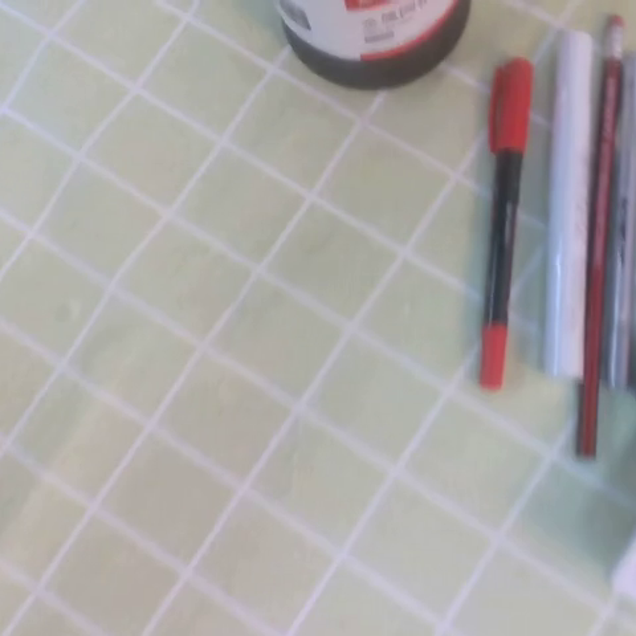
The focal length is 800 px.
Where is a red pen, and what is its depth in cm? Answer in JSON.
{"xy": [513, 78], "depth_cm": 33.3}
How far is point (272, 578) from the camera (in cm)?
31.7
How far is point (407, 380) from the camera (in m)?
0.324
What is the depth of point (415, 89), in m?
0.345
